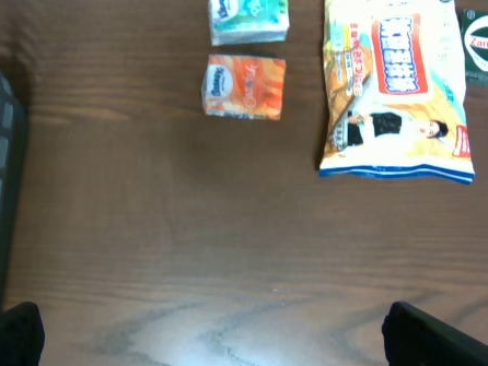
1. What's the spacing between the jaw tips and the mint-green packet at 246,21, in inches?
12.2
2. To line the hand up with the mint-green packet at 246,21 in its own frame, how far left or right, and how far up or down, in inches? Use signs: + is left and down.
(-1.3, -2.9)
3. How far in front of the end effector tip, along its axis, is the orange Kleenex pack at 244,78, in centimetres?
27.0
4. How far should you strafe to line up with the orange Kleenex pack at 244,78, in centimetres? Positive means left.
-3.2
